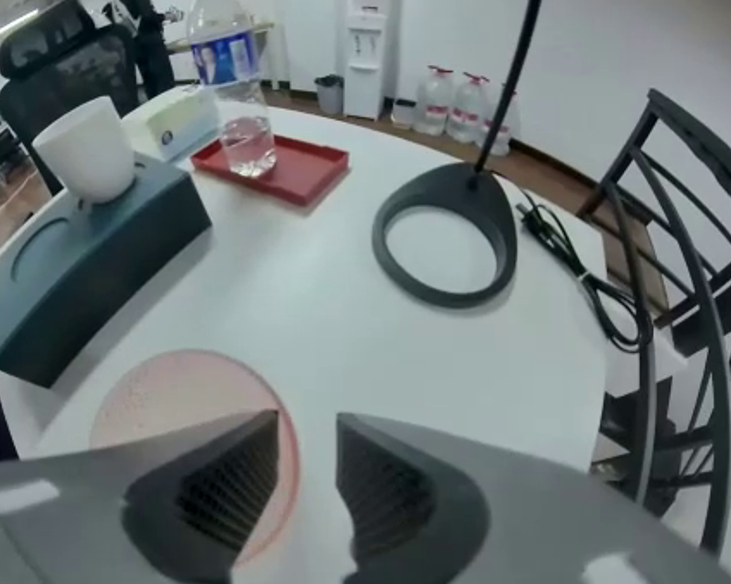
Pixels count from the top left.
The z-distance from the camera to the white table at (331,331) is 199 mm.
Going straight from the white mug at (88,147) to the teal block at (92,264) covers 97 mm.
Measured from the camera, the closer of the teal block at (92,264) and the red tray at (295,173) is the teal block.
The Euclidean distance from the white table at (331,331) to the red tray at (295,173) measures 211 mm.
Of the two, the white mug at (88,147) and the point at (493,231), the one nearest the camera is the white mug at (88,147).
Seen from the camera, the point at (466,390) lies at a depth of 189 mm.
